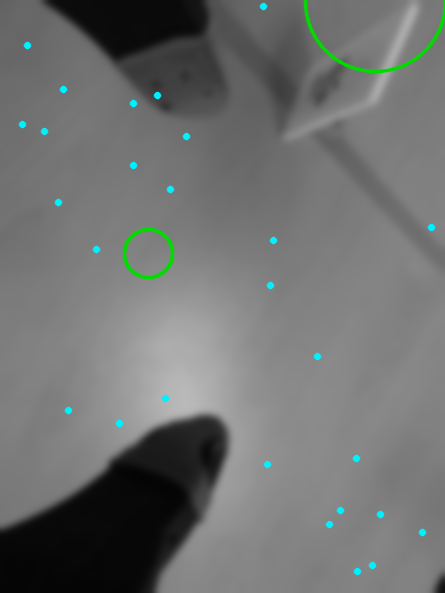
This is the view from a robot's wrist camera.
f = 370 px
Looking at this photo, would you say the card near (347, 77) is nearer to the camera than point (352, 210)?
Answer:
Yes
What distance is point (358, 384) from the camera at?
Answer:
Around 14.5 inches
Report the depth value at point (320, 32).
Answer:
Around 11.7 inches
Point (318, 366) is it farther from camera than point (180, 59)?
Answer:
Yes
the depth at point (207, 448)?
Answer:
Around 3.7 inches
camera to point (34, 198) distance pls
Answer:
Around 9.7 inches
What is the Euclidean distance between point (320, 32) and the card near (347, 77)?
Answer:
Around 3.6 inches
